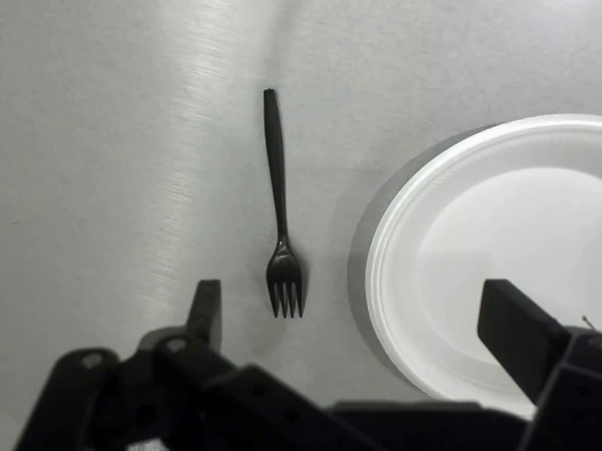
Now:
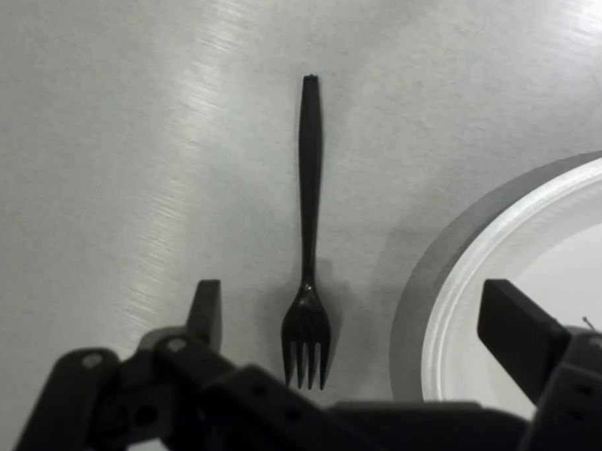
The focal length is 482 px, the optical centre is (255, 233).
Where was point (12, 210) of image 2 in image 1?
[61, 204]
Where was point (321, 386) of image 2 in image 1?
[300, 315]
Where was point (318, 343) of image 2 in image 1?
[293, 283]
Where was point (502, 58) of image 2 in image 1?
[405, 66]
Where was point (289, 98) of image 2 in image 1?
[255, 106]
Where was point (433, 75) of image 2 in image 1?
[357, 82]
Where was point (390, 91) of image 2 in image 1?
[328, 95]
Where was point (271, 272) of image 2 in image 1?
[255, 234]
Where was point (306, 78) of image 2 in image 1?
[266, 91]
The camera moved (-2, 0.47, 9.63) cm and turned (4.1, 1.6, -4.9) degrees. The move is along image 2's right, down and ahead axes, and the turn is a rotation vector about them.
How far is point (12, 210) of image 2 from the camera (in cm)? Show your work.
Same point in image 1: (61, 204)
Lens distortion: small
Without the rotation = (61, 204) rotated by (-4.1, -1.6, 4.9) degrees = (48, 221)
Shift in x = 48 − 12 = 36 px
Pixels from centre = 48 − 255 = -207 px
Depth = (focal length × move right − pixels from centre × move ahead) / shift = (482 × (-2) − (-207) × 9.63) / 36 = (-964 − (-1993.41)) / 36 = 1029.41 / 36 = 28.6 cm
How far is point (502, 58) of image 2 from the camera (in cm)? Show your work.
Same point in image 1: (405, 66)
Lens distortion: small
Without the rotation = (405, 66) rotated by (-4.1, -1.6, 4.9) degrees = (399, 117)
Shift in x = 399 − 502 = -103 px
Pixels from centre = 399 − 255 = 144 px
Depth = (focal length × move right − pixels from centre × move ahead) / shift = (482 × (-2) − 144 × 9.63) / (-103) = (-964 − 1386.72) / (-103) = -2350.72 / (-103) = 22.8 cm
